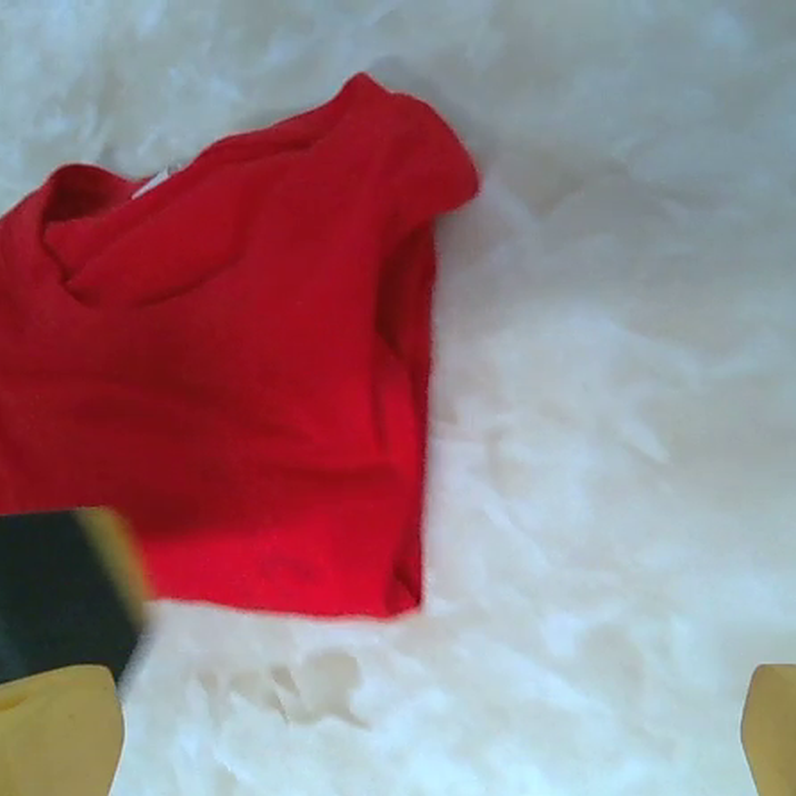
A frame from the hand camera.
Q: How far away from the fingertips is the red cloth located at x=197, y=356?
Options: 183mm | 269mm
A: 183mm
